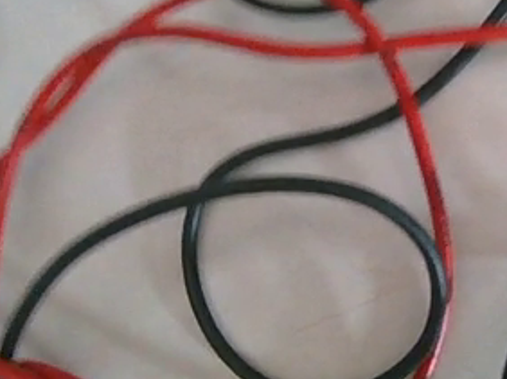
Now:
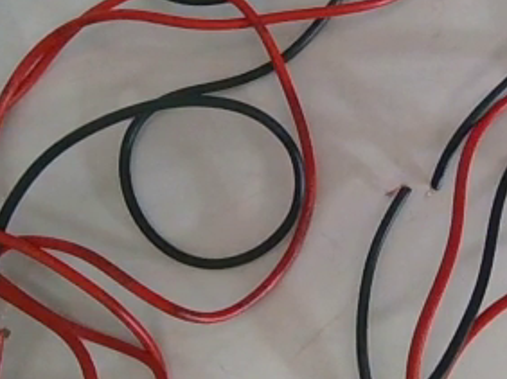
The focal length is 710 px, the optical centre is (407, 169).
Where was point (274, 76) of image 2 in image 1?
[403, 126]
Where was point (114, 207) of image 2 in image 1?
[176, 304]
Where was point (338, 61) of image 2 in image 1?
[501, 107]
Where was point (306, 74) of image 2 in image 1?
[450, 126]
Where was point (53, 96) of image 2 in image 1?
[98, 140]
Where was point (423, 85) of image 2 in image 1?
out of view
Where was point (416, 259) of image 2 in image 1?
out of view
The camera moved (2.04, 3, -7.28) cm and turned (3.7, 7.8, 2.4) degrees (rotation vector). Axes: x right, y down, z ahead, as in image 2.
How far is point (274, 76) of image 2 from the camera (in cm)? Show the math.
Match in image 1: (403, 126)
Lens distortion: small
With the camera's turn undone = (403, 126) rotated by (-3.7, -7.8, -2.4) degrees = (305, 174)
Disparity in y = 174 - 76 = 98 px
Pixels from centre = 174 - 169 = 5 px
Depth = (focal length × move down - pixels from centre × move ahead) / disparity = (710 × 3 - 5 × (-7.28)) / 98 = (2130 - (-36.4)) / 98 = 2166.4 / 98 = 22.1 cm
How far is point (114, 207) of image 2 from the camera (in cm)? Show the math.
Match in image 1: (176, 304)
Lens distortion: small
With the camera's turn undone = (176, 304) rotated by (-3.7, -7.8, -2.4) degrees = (66, 374)
Disparity in y = 374 - 207 = 167 px
Pixels from centre = 374 - 169 = 205 px
Depth = (focal length × move down - pixels from centre × move ahead) / disparity = (710 × 3 - 205 × (-7.28)) / 167 = (2130 - (-1492.4)) / 167 = 3622.4 / 167 = 21.7 cm
